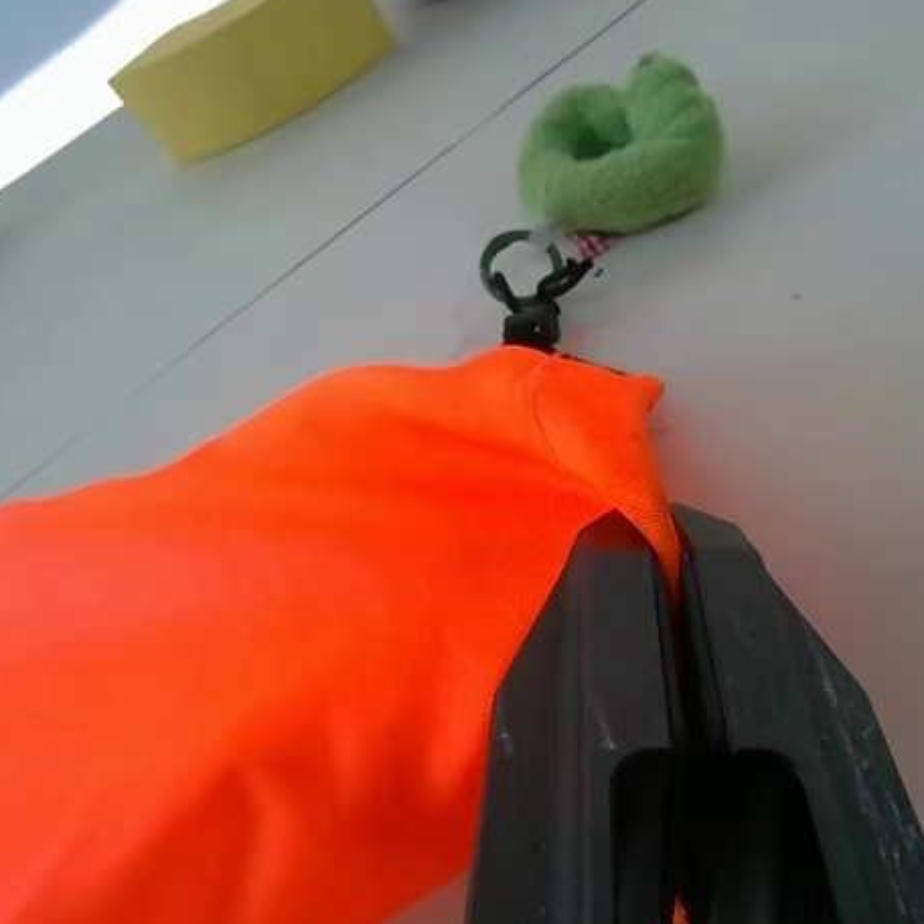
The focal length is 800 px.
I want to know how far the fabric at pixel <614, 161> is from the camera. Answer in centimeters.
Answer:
The fabric at pixel <614, 161> sits about 21.1 centimeters away.
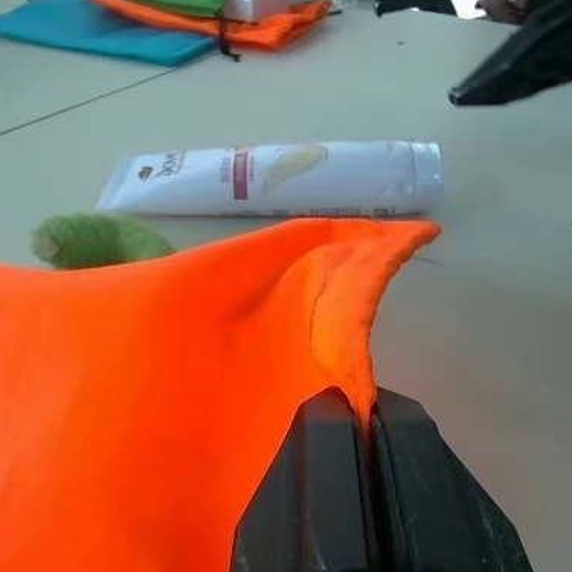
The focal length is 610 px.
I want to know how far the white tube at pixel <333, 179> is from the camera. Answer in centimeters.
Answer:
The white tube at pixel <333, 179> sits about 28.1 centimeters away.
